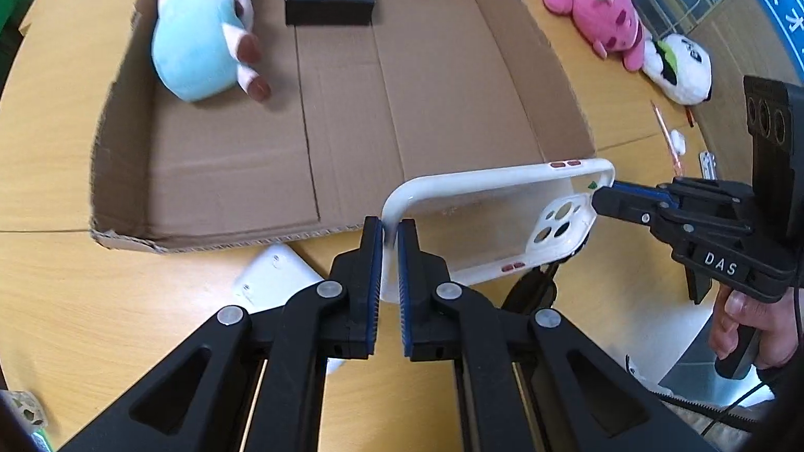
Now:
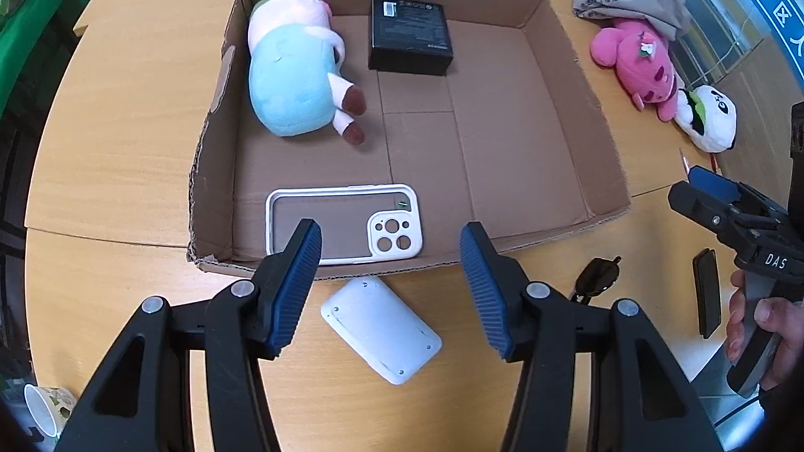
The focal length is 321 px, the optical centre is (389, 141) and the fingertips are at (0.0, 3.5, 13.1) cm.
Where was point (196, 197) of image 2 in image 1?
[98, 169]
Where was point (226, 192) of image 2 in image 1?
[137, 166]
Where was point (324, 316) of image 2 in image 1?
[234, 295]
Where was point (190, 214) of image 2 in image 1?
[91, 187]
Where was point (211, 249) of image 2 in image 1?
[116, 224]
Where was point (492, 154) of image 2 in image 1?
[424, 103]
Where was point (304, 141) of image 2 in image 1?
[214, 105]
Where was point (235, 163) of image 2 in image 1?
[149, 136]
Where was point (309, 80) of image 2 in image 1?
[201, 32]
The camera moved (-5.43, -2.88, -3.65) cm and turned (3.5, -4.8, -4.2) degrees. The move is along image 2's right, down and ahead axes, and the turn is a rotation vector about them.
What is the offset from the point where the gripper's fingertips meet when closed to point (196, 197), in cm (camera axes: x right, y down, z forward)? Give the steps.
In image 1: (98, 169)
Lens distortion: too large to triangulate
Estimated depth ≈ 22.3 cm
Right of the camera ≈ -15.6 cm
Down from the camera ≈ 4.5 cm
From the fingertips = (right, down, depth) − fingertips = (-15.6, 4.5, 22.3) − (0.0, 3.5, 13.1) = (-15.6, 1.0, 9.2) cm
Between the fingers? no
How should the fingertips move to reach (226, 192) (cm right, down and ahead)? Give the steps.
In image 1: (137, 166)
Lens distortion: too large to triangulate
Estimated depth ≈ 27.8 cm
Right of the camera ≈ -15.7 cm
Down from the camera ≈ 4.9 cm
From the fingertips = (right, down, depth) − fingertips = (-15.7, 4.9, 27.8) − (0.0, 3.5, 13.1) = (-15.7, 1.4, 14.7) cm
Between the fingers? no
